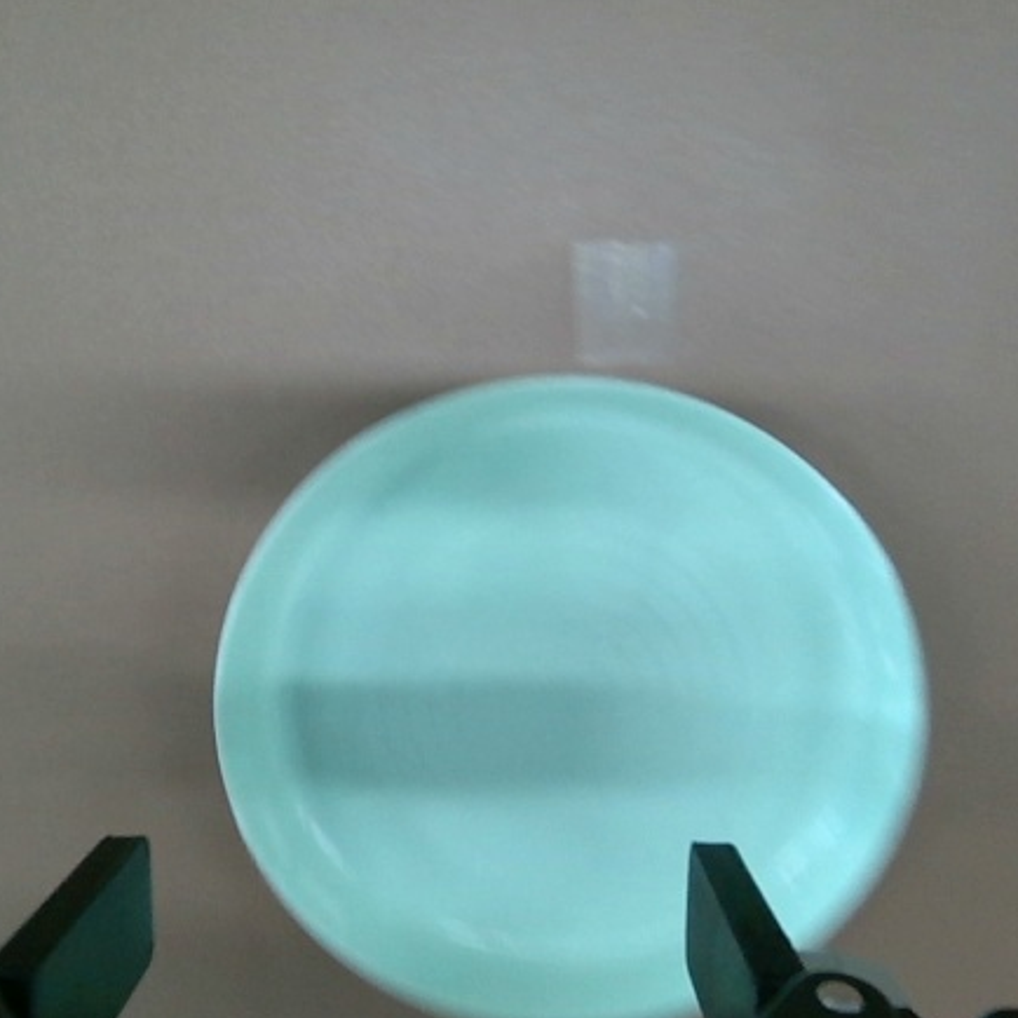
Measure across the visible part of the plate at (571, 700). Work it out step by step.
True span ≈ 19.2 cm
Edge pixels: (214, 706), (927, 706)
Span in the image = 927 - 214 = 713 px
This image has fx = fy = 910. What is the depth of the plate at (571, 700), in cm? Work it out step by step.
Depth = focal length × true span / span in the image = 910 × 19.2 / 713 = 24.5 cm
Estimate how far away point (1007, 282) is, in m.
0.231
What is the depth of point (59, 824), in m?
0.276
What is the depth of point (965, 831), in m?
0.266
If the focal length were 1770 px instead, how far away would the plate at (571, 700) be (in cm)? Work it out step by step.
Depth = focal length × true span / span in the image = 1770 × 19.2 / 713 = 47.7 cm
